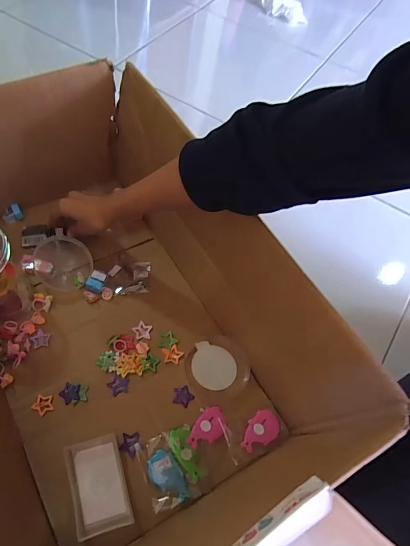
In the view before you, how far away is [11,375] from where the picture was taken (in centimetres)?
38.6

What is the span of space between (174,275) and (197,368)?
156 mm

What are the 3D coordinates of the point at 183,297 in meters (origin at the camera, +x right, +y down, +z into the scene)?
(-0.040, 0.042, 0.495)

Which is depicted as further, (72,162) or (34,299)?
(72,162)

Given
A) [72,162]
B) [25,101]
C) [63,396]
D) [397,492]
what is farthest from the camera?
[72,162]

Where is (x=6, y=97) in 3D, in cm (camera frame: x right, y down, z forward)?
(-26.6, -22.9, 40.8)

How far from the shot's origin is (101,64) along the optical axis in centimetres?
44.8

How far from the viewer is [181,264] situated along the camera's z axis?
523mm

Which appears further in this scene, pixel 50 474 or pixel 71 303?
pixel 71 303

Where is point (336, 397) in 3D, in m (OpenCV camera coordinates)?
(0.135, 0.138, 0.361)

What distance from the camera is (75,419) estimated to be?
37.8cm

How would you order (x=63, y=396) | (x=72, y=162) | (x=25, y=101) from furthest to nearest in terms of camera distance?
(x=72, y=162) > (x=25, y=101) > (x=63, y=396)

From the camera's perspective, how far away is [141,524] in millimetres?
331

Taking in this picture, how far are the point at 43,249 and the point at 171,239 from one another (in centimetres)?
20.7

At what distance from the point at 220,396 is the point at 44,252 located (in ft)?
1.141

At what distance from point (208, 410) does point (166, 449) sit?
74mm

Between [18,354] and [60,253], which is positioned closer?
[18,354]

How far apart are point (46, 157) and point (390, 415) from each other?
0.566 meters

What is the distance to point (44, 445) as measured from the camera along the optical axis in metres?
0.354

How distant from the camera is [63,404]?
1.262ft

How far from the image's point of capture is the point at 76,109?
19.00 inches

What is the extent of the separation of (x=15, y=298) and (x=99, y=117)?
31.1 cm

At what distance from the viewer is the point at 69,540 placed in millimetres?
310
